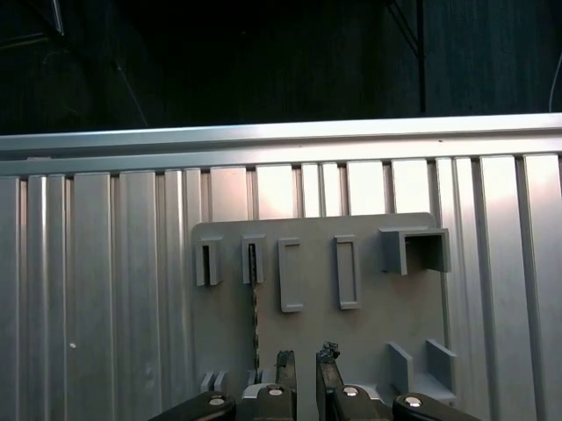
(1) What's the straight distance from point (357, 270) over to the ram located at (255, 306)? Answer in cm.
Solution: ~8.8 cm.
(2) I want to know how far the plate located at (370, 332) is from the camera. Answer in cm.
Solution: ~28.9 cm.
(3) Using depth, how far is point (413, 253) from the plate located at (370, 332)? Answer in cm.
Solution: ~7.6 cm.
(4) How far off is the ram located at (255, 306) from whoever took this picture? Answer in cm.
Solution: ~28.3 cm.
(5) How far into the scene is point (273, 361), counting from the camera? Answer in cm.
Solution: ~28.2 cm.
